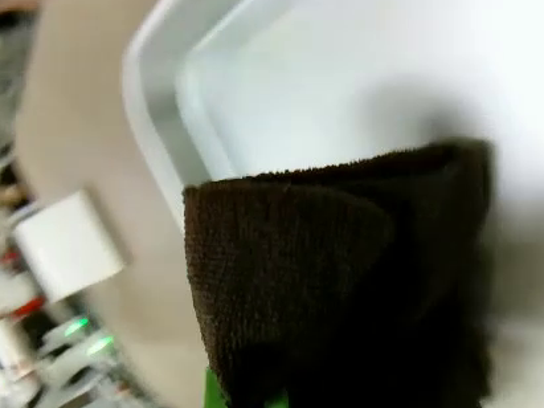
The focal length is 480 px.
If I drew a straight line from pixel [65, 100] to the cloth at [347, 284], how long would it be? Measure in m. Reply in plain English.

The vector from pixel [65, 100] to the cloth at [347, 284] has a length of 0.418 m.

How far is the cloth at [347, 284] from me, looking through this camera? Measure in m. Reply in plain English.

Judging by eye, the cloth at [347, 284] is 0.117 m from the camera.

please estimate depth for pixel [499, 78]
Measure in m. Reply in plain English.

The distance from the camera to pixel [499, 78] is 0.124 m.

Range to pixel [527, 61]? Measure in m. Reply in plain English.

In this image, the depth of pixel [527, 61] is roughly 0.115 m.

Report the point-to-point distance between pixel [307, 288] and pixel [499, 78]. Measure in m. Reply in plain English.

The straight-line distance between pixel [307, 288] and pixel [499, 78] is 0.080 m.

